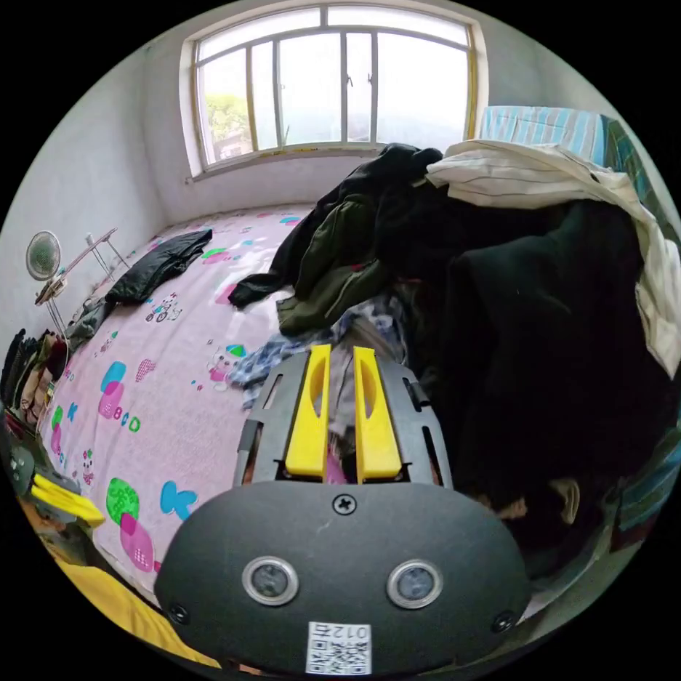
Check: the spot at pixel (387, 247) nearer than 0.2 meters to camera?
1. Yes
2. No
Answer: 2
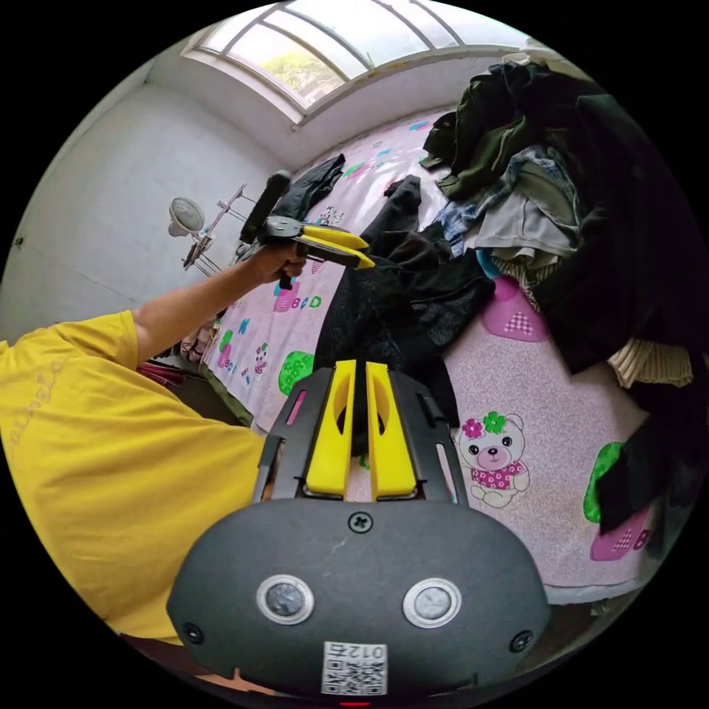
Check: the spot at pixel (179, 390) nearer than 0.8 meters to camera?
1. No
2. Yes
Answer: 1
